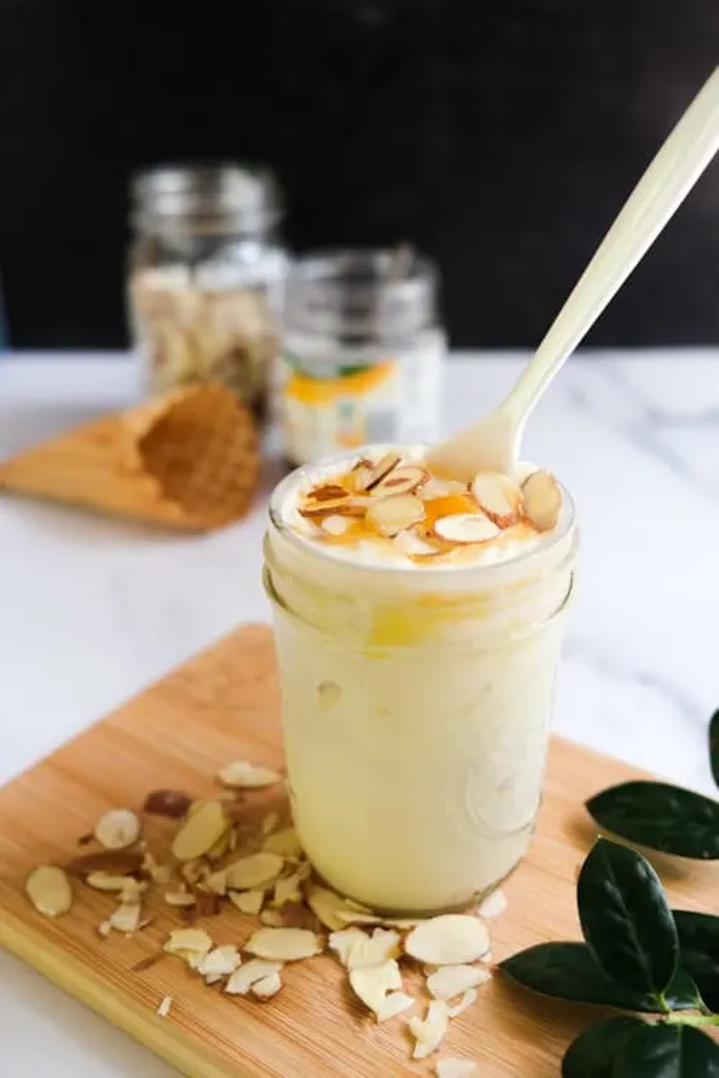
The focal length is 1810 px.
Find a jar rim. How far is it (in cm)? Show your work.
Location: (424, 572)
Edges: (269, 518), (574, 552)
Apparent size = √((574 − 269)² + (552 − 518)²) = 307 px
True size ≈ 7.1 cm
Depth = focal length × true size / apparent size = 1810 × 7.1 / 307 = 41.9 cm
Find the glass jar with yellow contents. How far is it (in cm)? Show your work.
Location: (360, 354)
Edges: (337, 452), (380, 250)
Apparent size = √((380 − 337)² + (452 − 250)²) = 207 px
True size ≈ 8.0 cm
Depth = focal length × true size / apparent size = 1810 × 8.0 / 207 = 70.0 cm
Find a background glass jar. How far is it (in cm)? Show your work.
Location: (207, 278)
Edges: (199, 168), (213, 378)
Apparent size = √((213 − 199)² + (378 − 168)²) = 210 px
True size ≈ 8.8 cm
Depth = focal length × true size / apparent size = 1810 × 8.8 / 210 = 75.8 cm
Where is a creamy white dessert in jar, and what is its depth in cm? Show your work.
Location: (416, 667)
Edges: (416, 909), (420, 447)
Apparent size = √((420 − 416)² + (909 − 447)²) = 462 px
True size ≈ 11.2 cm
Depth = focal length × true size / apparent size = 1810 × 11.2 / 462 = 43.9 cm
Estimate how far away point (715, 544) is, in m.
0.66
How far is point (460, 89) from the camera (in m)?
0.79
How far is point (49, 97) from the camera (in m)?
0.82
